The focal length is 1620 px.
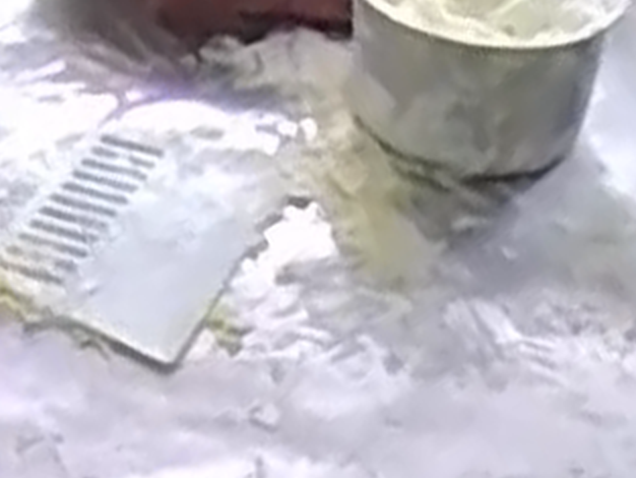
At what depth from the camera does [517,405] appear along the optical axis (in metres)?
0.732

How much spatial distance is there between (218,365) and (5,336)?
0.100 meters

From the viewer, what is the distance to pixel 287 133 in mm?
884

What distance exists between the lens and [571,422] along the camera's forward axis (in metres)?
0.725

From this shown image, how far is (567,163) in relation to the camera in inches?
34.61

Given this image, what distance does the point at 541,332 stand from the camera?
2.539 ft

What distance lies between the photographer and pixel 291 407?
0.732 meters

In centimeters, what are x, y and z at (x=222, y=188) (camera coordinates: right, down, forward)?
(-4.9, -2.6, 83.7)

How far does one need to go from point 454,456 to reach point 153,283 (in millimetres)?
172

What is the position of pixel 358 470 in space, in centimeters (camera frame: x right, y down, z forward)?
(1.8, 10.0, 70.3)

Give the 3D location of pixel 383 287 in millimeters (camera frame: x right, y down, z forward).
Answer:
(32, 24, 795)

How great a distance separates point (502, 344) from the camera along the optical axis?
2.501 ft

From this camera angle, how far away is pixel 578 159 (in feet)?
2.894

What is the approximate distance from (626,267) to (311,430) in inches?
7.98

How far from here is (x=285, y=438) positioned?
2.354 ft

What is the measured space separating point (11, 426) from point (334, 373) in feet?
0.475
